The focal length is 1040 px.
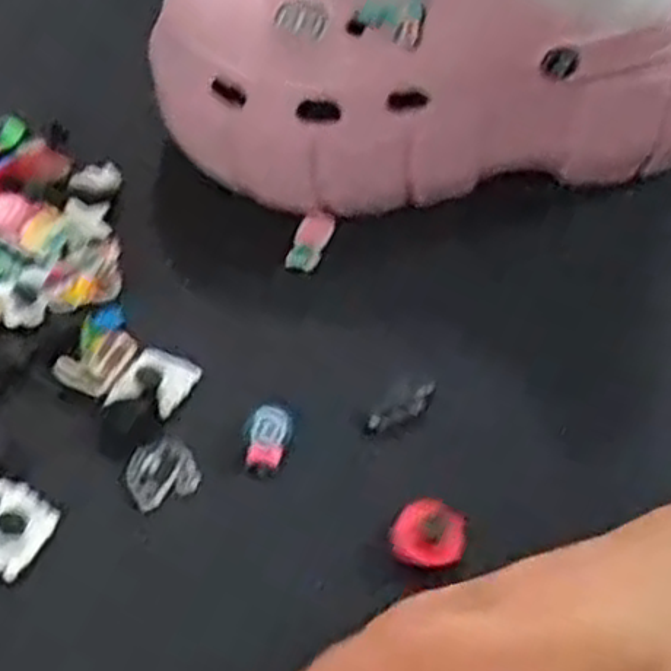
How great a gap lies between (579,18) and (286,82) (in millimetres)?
123

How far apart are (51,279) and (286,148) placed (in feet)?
0.382

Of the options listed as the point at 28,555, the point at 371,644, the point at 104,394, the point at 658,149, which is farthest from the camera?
the point at 658,149

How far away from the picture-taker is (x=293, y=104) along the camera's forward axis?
44.2 cm

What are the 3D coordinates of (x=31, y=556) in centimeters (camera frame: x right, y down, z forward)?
(-11.2, 8.1, 38.1)

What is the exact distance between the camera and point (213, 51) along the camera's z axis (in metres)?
0.452

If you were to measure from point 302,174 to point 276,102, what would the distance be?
0.037 meters

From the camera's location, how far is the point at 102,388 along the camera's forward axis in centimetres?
42.4

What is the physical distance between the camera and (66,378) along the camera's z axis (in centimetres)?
42.5

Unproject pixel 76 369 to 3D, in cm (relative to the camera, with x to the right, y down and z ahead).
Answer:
(-10.6, 1.4, 42.4)

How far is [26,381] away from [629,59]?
0.922 feet

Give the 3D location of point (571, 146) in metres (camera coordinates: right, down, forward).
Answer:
(0.104, -0.084, 0.464)

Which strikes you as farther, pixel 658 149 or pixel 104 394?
pixel 658 149

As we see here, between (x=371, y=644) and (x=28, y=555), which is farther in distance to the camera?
(x=28, y=555)

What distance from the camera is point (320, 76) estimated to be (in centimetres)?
43.4

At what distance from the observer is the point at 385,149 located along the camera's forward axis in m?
0.459

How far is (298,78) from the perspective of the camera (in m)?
0.435

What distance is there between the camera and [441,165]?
46.6 centimetres

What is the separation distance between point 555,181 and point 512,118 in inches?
2.29

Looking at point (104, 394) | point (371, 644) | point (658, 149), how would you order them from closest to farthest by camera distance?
point (371, 644)
point (104, 394)
point (658, 149)

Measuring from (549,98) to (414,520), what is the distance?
0.188m

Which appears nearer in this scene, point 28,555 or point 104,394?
point 28,555

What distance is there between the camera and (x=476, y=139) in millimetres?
454
